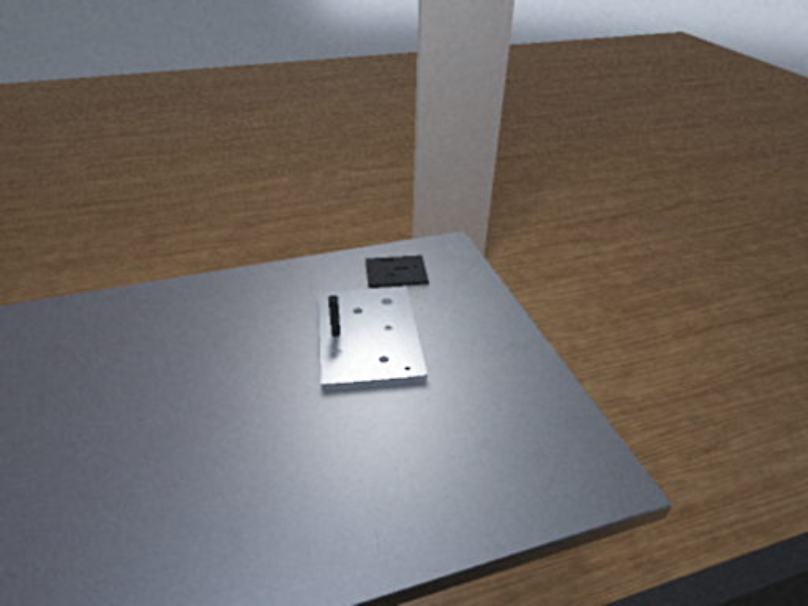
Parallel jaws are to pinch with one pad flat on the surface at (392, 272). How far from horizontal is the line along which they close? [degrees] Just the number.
90
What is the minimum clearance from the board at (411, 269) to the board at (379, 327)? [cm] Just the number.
2
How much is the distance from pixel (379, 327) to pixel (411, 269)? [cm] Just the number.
17
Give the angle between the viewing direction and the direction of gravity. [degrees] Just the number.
51
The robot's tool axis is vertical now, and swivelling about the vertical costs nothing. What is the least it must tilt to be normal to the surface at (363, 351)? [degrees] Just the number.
0
